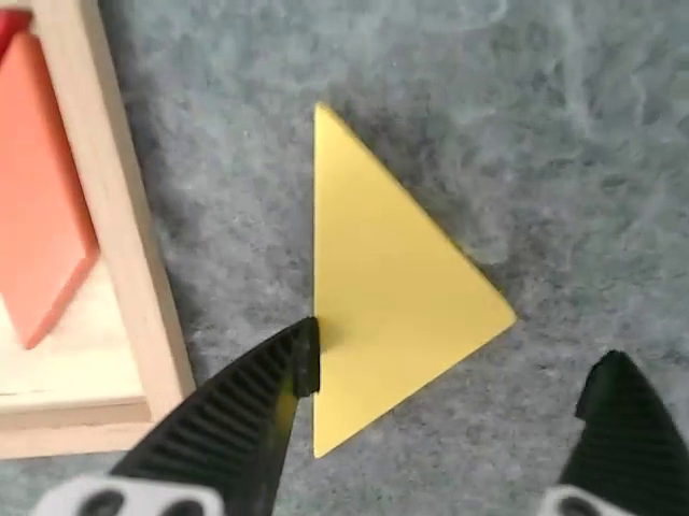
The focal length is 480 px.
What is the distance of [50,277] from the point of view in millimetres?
116

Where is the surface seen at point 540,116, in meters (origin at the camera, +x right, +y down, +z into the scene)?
(0.042, -0.032, 0.111)

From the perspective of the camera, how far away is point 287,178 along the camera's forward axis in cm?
11.7

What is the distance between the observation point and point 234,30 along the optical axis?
0.348 ft

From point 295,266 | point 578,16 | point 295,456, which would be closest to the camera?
point 578,16

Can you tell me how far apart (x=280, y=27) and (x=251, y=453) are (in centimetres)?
8.7

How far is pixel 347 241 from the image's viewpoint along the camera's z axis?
0.382 feet

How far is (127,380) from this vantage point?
0.446ft

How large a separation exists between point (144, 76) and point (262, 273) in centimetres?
5.3

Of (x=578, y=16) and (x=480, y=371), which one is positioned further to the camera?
(x=480, y=371)

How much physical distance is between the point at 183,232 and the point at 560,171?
0.305 ft

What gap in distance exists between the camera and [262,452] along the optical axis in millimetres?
86

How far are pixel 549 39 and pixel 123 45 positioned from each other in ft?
0.305

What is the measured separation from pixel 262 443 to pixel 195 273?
5.5 centimetres

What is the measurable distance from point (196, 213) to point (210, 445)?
0.191 ft

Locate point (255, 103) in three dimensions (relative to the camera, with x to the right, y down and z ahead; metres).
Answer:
(-0.023, -0.035, 0.111)

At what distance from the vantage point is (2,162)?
0.107 m

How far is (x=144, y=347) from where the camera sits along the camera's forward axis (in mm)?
124

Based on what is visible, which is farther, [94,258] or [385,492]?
[385,492]

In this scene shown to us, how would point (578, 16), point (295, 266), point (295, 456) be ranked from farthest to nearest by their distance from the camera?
point (295, 456), point (295, 266), point (578, 16)

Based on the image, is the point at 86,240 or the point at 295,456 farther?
the point at 295,456

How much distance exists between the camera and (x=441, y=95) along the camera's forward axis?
11.0 centimetres

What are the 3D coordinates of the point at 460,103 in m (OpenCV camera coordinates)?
(0.024, -0.035, 0.110)
